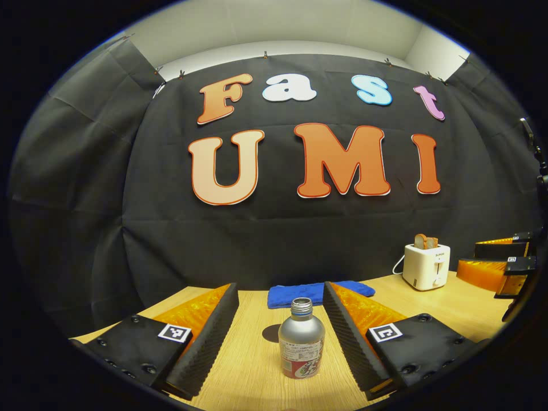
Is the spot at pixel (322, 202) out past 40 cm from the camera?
yep
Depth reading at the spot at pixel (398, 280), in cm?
It's 50.2 cm away.
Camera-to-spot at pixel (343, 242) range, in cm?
Around 57.9 cm.
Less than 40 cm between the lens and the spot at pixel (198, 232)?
nope
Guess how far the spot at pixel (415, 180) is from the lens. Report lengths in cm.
Roughly 56.8 cm.
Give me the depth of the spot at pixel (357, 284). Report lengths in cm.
The spot at pixel (357, 284) sits about 49.8 cm away.
